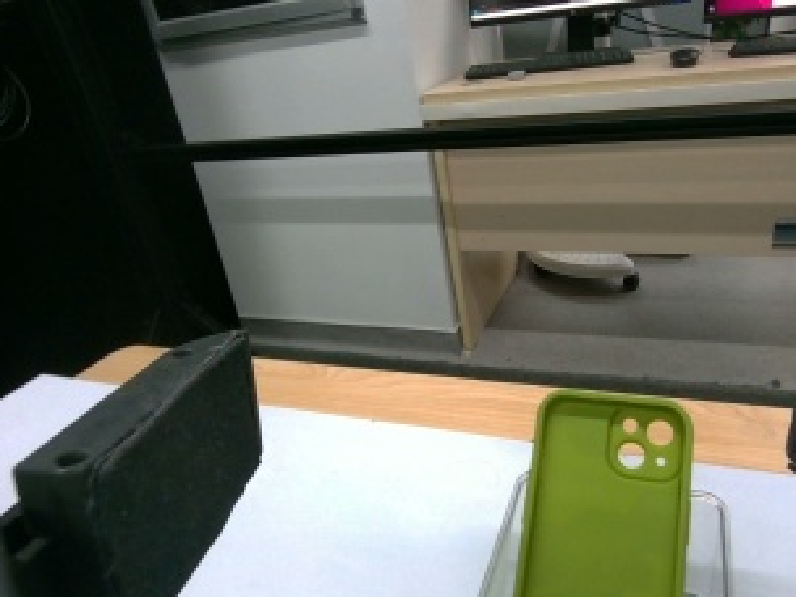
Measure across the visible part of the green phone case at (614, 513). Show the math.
Actual span ≈ 7.5 cm
Opposite edges: (524, 507), (686, 518)
Span in the image = √((686 − 524)² + (518 − 507)²) = 162 px
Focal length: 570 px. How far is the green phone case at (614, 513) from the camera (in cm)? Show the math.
Depth = focal length × actual span / span in the image = 570 × 7.5 / 162 = 26.4 cm
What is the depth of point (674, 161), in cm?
128.4
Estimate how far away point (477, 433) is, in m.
0.438
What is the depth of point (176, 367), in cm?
7.9
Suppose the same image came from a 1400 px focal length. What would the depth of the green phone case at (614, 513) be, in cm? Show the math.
Depth = focal length × actual span / span in the image = 1400 × 7.5 / 162 = 64.8 cm
